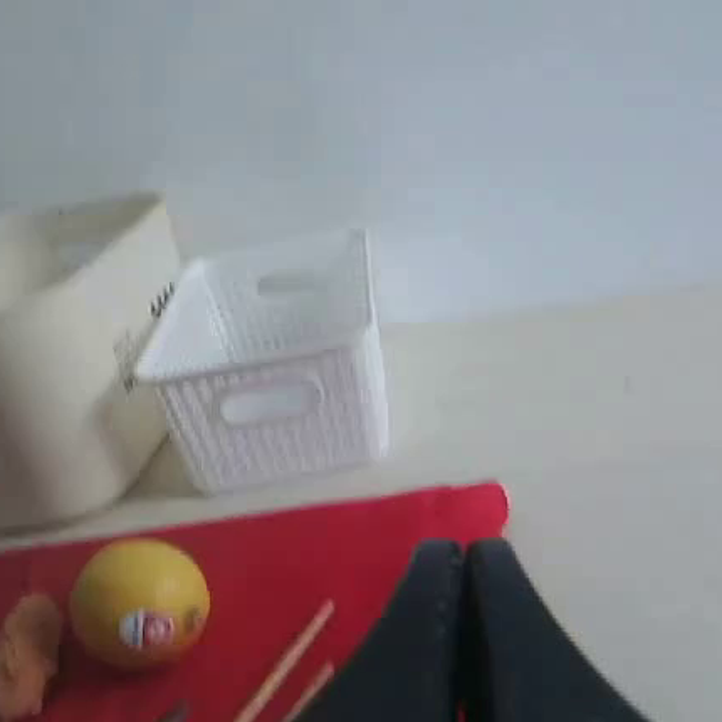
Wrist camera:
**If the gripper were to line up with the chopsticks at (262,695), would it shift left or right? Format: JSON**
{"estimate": "left"}

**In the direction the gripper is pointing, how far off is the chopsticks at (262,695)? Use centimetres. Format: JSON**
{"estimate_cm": 19.9}

